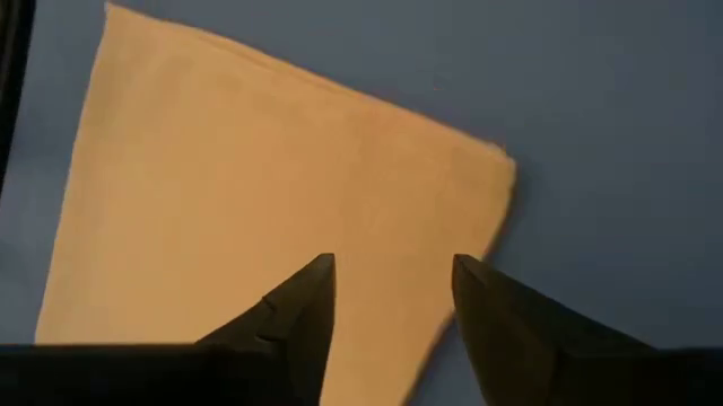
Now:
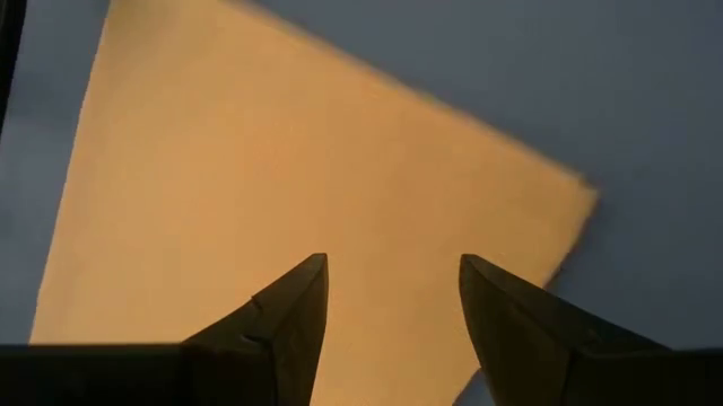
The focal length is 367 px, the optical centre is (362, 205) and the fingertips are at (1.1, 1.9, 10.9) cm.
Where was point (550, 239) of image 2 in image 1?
[484, 215]
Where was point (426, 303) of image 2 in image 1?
[388, 294]
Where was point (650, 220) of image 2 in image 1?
[566, 182]
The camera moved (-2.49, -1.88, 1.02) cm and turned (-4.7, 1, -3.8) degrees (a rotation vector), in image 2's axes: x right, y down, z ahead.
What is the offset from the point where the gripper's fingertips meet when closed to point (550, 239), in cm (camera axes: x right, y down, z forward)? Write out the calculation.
Same point in image 1: (484, 215)
Lens distortion: small
With the camera's turn undone = (484, 215) rotated by (4.7, -1, 3.8) degrees = (477, 193)
Disparity in x = 477 − 550 = -73 px
Pixels from centre = 477 − 362 = 115 px
Depth = (focal length × move right − pixels from centre × move ahead) ÷ disparity = (367 × (-2.49) − 115 × 1.02) ÷ (-73) = (-913.83 − 117.3) ÷ (-73) = -1031.13 ÷ (-73) = 14.1 cm
Right of the camera = (x − centre x) × depth ÷ focal length = (550 − 362) × 14.1 ÷ 367 = 7.2 cm
Down from the camera = (y − centre y) × depth ÷ focal length = (239 − 205) × 14.1 ÷ 367 = 1.3 cm
From the fingertips = (right, down, depth) − fingertips = (7.2, 1.3, 14.1) − (1.1, 1.9, 10.9) = (6.1, -0.6, 3.2) cm
Between the fingers? no
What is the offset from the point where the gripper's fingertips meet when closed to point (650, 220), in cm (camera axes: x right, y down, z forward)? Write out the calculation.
Same point in image 1: (566, 182)
Lens distortion: small
With the camera's turn undone = (566, 182) rotated by (4.7, -1, 3.8) degrees = (561, 165)
Disparity in x = 561 − 650 = -89 px
Pixels from centre = 561 − 362 = 199 px
Depth = (focal length × move right − pixels from centre × move ahead) ÷ disparity = (367 × (-2.49) − 199 × 1.02) ÷ (-89) = (-913.83 − 202.98) ÷ (-89) = -1116.81 ÷ (-89) = 12.5 cm
Right of the camera = (x − centre x) × depth ÷ focal length = (650 − 362) × 12.5 ÷ 367 = 9.8 cm
Down from the camera = (y − centre y) × depth ÷ focal length = (220 − 205) × 12.5 ÷ 367 = 0.5 cm
From the fingertips = (right, down, depth) − fingertips = (9.8, 0.5, 12.5) − (1.1, 1.9, 10.9) = (8.7, -1.4, 1.6) cm
Between the fingers? no
